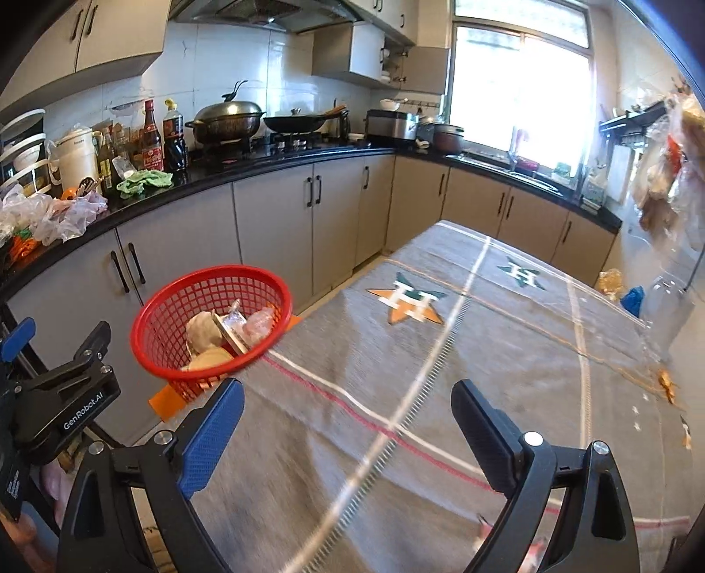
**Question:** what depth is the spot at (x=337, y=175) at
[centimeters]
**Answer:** 118.1

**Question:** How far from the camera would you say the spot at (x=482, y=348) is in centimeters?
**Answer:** 27.8

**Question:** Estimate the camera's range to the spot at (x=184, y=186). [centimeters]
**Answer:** 60.7

